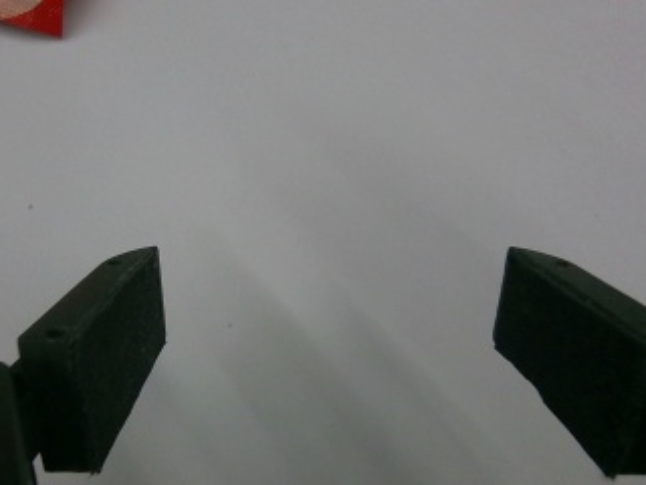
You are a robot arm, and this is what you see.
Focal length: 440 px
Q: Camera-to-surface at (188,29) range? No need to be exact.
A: About 189 millimetres
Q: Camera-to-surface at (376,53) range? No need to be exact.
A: About 203 millimetres
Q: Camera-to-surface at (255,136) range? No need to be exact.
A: About 167 millimetres
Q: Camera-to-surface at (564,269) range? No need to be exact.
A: About 86 millimetres
